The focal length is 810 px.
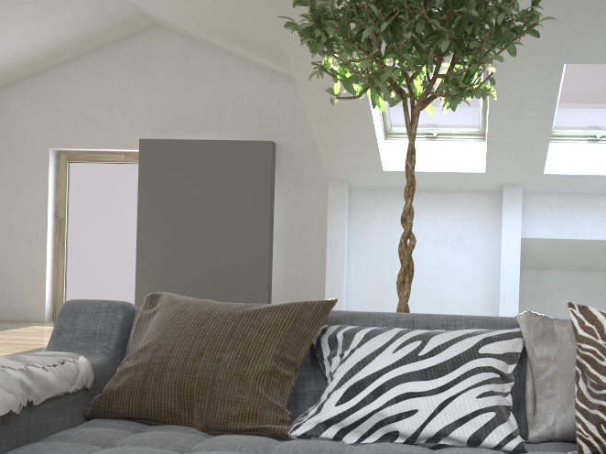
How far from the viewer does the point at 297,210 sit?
985cm

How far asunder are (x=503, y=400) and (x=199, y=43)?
29.4 ft

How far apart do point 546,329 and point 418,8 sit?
1.08 metres

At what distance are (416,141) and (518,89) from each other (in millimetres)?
1700

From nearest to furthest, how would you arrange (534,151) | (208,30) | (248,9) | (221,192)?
1. (248,9)
2. (534,151)
3. (208,30)
4. (221,192)

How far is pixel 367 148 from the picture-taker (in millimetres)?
8032

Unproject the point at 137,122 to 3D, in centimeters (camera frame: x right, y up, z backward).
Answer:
(-200, 127, -1033)

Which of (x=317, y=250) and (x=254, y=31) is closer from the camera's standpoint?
(x=254, y=31)

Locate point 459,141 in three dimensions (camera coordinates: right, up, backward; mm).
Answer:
(1597, 877, -8263)

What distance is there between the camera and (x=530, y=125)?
7293mm

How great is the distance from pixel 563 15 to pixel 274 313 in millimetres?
4664

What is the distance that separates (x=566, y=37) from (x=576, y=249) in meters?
3.13

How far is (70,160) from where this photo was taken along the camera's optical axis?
10691 millimetres

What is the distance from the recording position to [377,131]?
25.8 ft

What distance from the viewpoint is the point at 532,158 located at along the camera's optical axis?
25.7ft

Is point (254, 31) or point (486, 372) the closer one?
point (486, 372)

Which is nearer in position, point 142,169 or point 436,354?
point 436,354

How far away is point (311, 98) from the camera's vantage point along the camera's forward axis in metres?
7.34

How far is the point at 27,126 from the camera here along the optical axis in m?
10.6

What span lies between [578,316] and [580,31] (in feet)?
15.6

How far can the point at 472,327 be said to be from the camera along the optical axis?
211cm

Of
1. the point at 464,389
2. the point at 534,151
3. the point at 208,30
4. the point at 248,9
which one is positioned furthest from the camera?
the point at 208,30

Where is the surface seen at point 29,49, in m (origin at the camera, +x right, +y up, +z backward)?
(-3.12, 2.03, -9.94)
